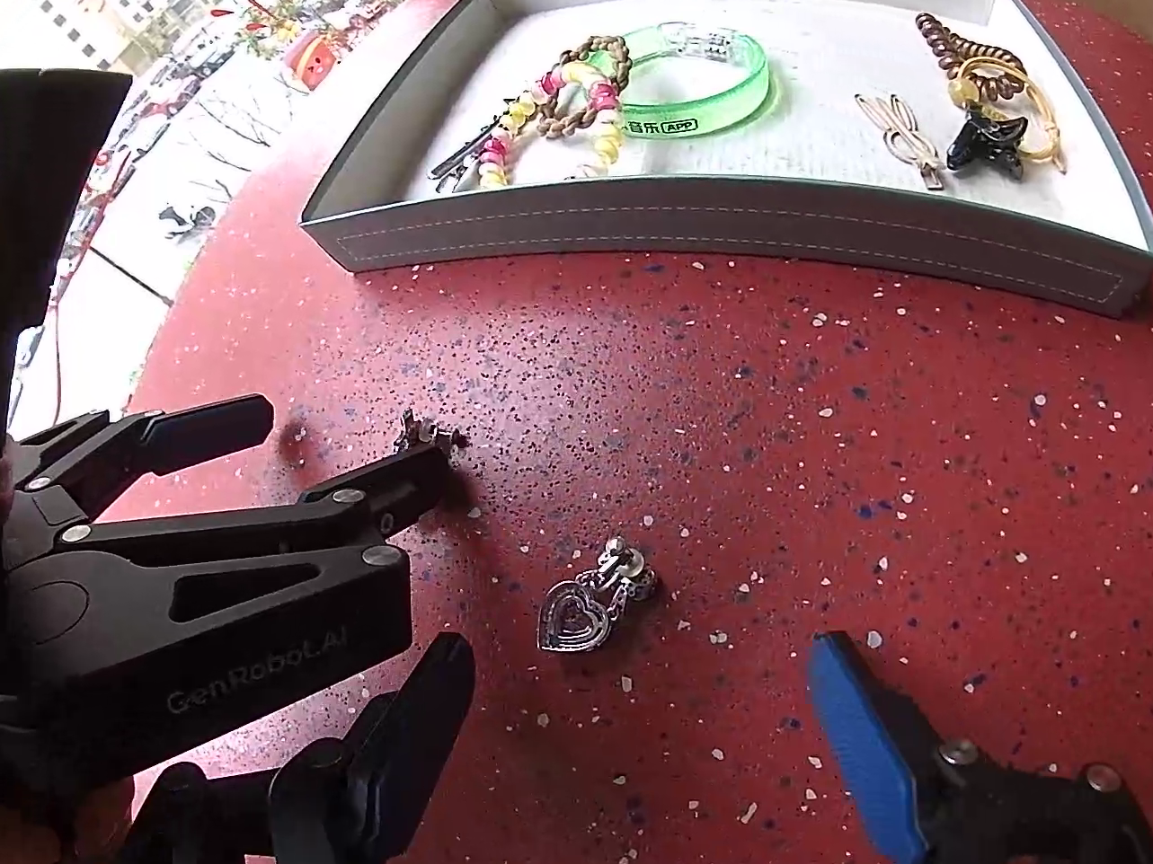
Quick question, how long is the silver heart earring?
[A] 7.6 cm [B] 3.5 cm
[B]
narrower than 4 cm, the silver heart earring?
[A] No [B] Yes
[B]
distance from camera to the silver heart earring?
[A] 56.1 cm [B] 115.2 cm [C] 13.3 cm [D] 27.3 cm
[C]
